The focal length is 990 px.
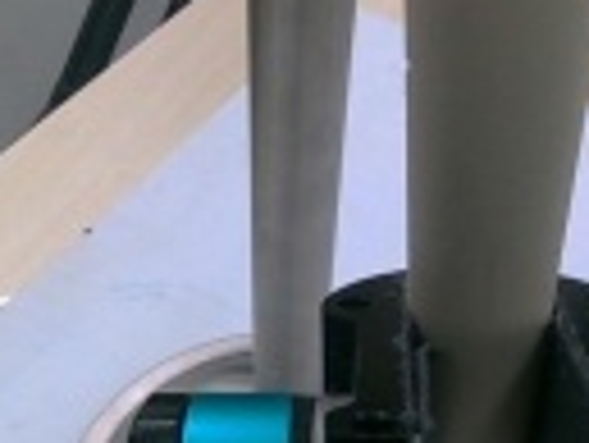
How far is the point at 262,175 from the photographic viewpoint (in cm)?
19.6

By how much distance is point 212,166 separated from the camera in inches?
17.08

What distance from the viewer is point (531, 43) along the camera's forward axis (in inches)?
3.11

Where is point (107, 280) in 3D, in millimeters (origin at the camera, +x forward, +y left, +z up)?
(390, 72, -24)

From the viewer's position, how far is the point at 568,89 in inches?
3.22

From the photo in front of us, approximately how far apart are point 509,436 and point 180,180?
0.340 m

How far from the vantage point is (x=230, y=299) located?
1.264 ft

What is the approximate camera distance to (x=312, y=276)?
8.58 inches

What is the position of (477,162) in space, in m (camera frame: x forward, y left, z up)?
(0.085, -0.016, 0.005)

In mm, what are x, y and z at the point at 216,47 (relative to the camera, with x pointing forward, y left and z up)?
(513, 38, 86)

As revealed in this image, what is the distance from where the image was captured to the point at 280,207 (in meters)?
0.200

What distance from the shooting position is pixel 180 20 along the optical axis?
531mm

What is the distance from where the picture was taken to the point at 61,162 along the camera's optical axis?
1.501 ft
